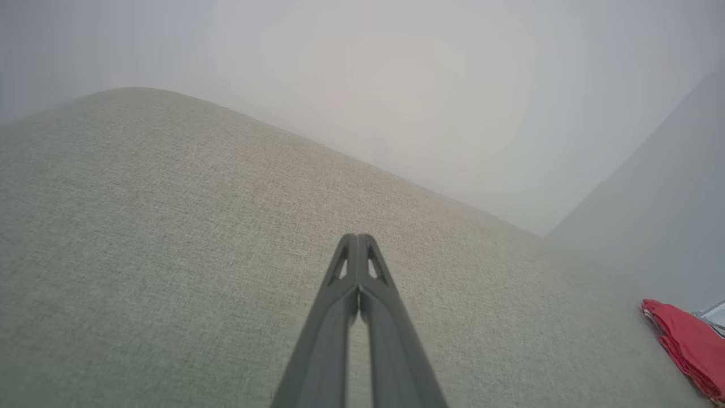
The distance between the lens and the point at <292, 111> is 0.61m.
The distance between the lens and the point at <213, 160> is 0.30m.
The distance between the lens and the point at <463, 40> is 0.53m.
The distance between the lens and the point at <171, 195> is 0.24m.
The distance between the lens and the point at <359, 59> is 0.55m.
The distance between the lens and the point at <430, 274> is 0.28m.
